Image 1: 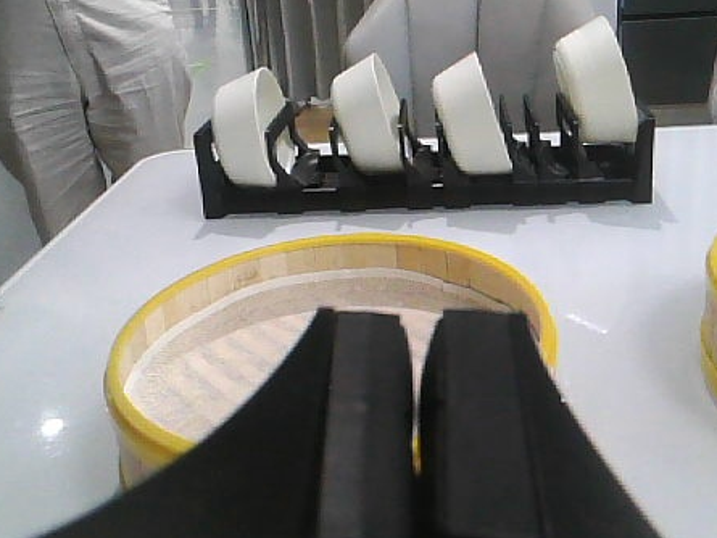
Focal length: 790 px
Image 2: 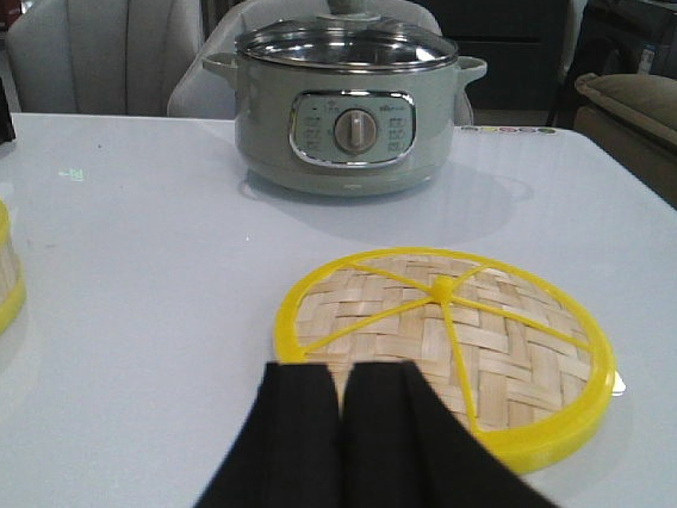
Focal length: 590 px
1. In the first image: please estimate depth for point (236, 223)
716 millimetres, roughly.
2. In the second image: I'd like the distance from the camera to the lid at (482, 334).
It's 360 millimetres away.
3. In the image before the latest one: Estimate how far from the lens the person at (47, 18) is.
1361 millimetres.
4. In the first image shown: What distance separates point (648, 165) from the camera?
Roughly 665 millimetres.
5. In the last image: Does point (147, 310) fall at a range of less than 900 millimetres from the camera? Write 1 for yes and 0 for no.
1
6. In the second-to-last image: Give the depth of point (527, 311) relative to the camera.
Roughly 417 millimetres from the viewpoint.
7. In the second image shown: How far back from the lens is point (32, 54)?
I'd estimate 1365 millimetres.
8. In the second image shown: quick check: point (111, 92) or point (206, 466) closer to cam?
It looks like point (206, 466) is nearer.
